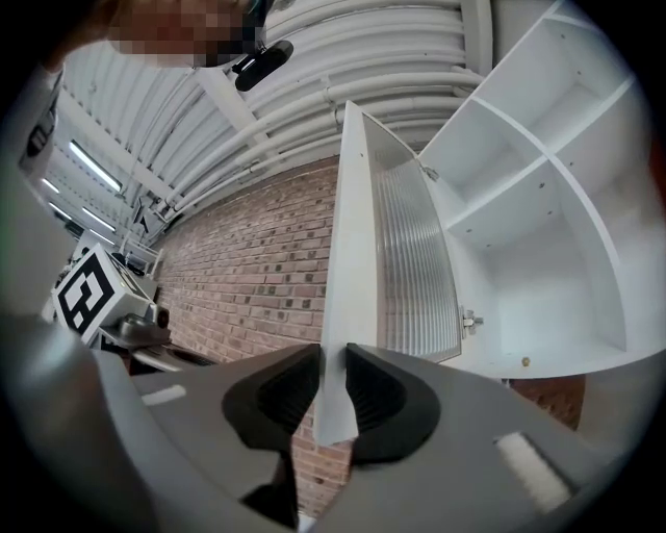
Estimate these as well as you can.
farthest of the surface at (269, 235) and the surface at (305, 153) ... surface at (305, 153)
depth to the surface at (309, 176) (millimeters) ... 1049
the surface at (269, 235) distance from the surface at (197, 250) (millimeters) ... 987
